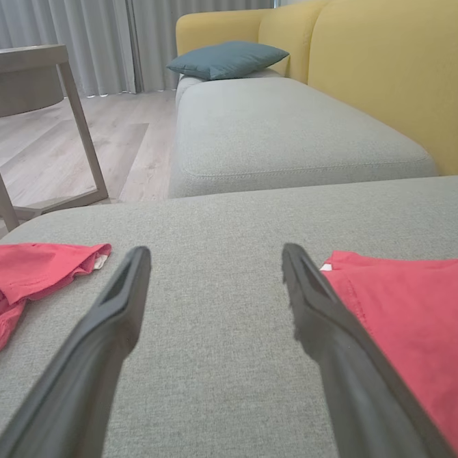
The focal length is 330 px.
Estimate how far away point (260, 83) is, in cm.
138.5
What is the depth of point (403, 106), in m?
0.85
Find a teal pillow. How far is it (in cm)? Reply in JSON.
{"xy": [228, 60], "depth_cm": 164.2}
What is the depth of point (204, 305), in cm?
29.1
